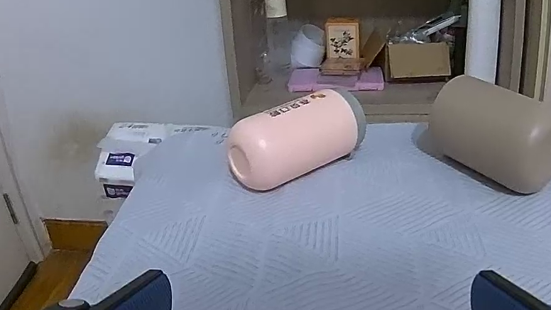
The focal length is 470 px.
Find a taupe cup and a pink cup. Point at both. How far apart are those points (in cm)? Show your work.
Taupe cup: pixel (499, 141), depth ≈ 34.0 cm
Pink cup: pixel (294, 148), depth ≈ 36.3 cm
Gap in the image plane ≈ 15.6 cm
Depth gap = 36.3 − 34.0 = 2.3 cm
Total distance = √(gap in the image plane² + depth gap²) = √(15.6² + 2.3²) = 15.8 cm
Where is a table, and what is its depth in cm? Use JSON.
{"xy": [373, 280], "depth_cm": 27.9}
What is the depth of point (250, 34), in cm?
82.6
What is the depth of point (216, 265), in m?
0.29
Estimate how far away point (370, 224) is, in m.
0.33
